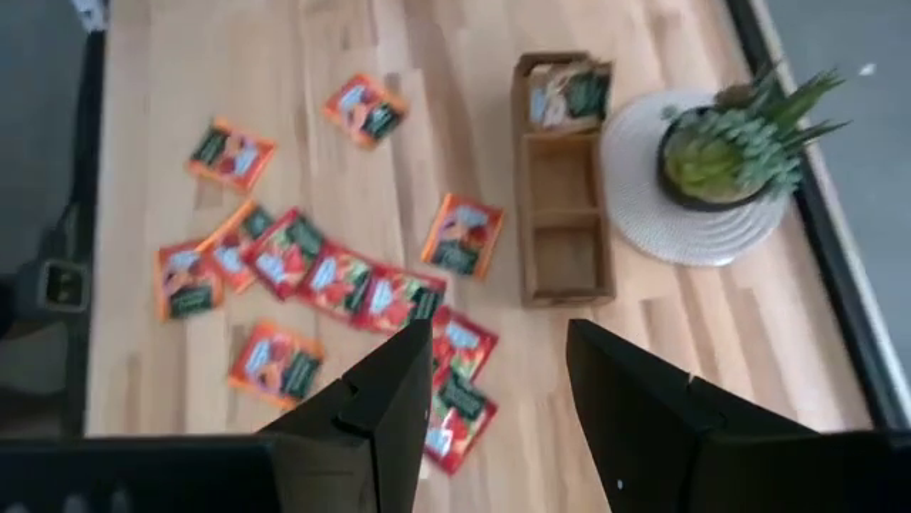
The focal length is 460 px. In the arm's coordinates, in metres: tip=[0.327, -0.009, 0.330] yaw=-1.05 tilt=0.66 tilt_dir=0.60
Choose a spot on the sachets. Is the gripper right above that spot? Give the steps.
Sachets: pixel (342, 278)
Going straight down, the gripper lands at: (495, 382)
Error right in the image ≈ -0.149 m
Error up in the image ≈ 0.097 m
Image right, in the arm's axes = (cos(yaw), sin(yaw)) = (cos(-1.05), sin(-1.05)) = (0.498, -0.867)
Image up, in the arm's axes = (-sin(yaw), cos(yaw)) = (0.867, 0.498)
Move = error right × image right + error up × image up = -0.149 × (0.498, -0.867) + 0.097 × (0.867, 0.498) = (0.010, 0.177) m
New position = tip + move = (0.327, -0.009) + (0.010, 0.177) = (0.337, 0.168) m
Length of the move = √(0.010² + 0.177²) = 0.177 m
Lined up (within 0.02 m)? 0.177 ≥ 0.02, so no
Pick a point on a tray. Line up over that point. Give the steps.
Tray: pixel (565, 185)
Going straight down, the gripper lands at: (495, 382)
Error right in the image ≈ 0.074 m
Error up in the image ≈ 0.194 m
Image right, in the arm's axes = (cos(yaw), sin(yaw)) = (cos(-1.05), sin(-1.05)) = (0.498, -0.867)
Image up, in the arm's axes = (-sin(yaw), cos(yaw)) = (0.867, 0.498)
Move = error right × image right + error up × image up = 0.074 × (0.498, -0.867) + 0.194 × (0.867, 0.498) = (0.205, 0.032) m
New position = tip + move = (0.327, -0.009) + (0.205, 0.032) = (0.532, 0.023) m
Length of the move = √(0.205² + 0.032²) = 0.207 m
Lined up already (within 0.02 m)? 0.207 ≥ 0.02, so no
